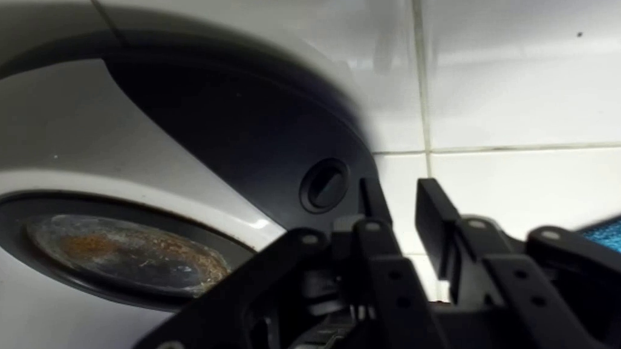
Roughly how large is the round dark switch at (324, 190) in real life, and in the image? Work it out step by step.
Real span ≈ 1.9 cm
Edges: (324, 160), (324, 211)
Span in pixels = 211 − 160 = 51 px
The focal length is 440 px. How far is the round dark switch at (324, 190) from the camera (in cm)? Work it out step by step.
Distance from the camera = focal length × real span ÷ span in pixels = 440 × 1.9 ÷ 51 = 16.4 cm
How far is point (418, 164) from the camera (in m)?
0.213
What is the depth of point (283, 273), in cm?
10.4
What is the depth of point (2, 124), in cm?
14.9
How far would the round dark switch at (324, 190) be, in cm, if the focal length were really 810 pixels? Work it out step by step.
Distance from the camera = focal length × real span ÷ span in pixels = 810 × 1.9 ÷ 51 = 30.2 cm
